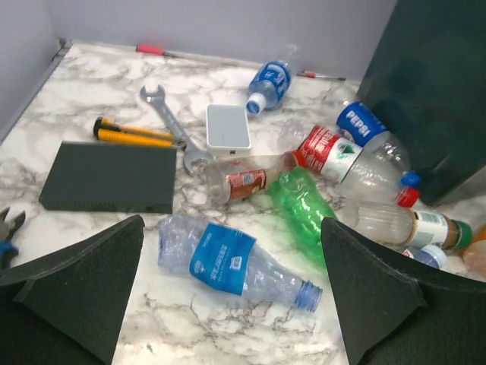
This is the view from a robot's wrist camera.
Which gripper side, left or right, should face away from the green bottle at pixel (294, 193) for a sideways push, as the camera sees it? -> left
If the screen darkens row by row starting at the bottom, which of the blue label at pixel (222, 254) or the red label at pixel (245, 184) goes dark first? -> the blue label
